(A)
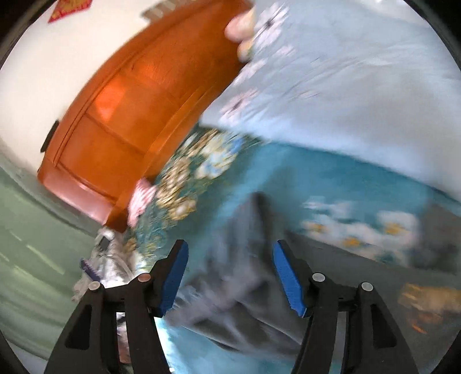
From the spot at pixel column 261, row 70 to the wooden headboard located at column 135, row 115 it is 60 centimetres.
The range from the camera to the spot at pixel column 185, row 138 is 77 centimetres.
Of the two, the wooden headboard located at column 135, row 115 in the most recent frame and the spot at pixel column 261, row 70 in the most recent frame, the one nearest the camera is the spot at pixel column 261, row 70 in the most recent frame.
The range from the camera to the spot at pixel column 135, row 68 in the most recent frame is 60 centimetres.
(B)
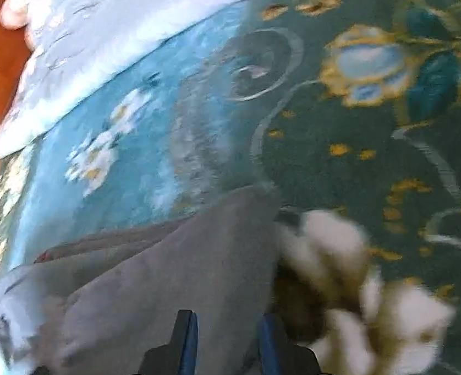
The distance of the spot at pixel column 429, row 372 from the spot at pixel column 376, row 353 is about 3 centimetres.
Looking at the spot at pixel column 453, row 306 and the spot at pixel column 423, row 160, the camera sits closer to the spot at pixel column 453, row 306.
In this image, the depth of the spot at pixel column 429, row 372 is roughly 12 centimetres.
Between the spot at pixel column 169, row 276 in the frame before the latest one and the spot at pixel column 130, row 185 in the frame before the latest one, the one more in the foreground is the spot at pixel column 169, row 276 in the frame before the latest one.
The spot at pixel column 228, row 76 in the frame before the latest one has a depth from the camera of 89 centimetres.
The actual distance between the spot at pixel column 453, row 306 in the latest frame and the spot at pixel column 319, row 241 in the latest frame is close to 9 centimetres.
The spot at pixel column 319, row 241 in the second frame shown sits 19 centimetres from the camera.
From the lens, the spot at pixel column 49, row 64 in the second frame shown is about 71 centimetres away.
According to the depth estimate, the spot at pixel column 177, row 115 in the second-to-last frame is 81 centimetres from the camera.
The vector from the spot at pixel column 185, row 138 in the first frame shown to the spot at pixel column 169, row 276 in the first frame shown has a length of 78 centimetres.
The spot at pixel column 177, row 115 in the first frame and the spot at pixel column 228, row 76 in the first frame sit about 42 centimetres from each other.
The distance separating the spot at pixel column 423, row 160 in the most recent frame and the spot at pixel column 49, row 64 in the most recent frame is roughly 83 centimetres.
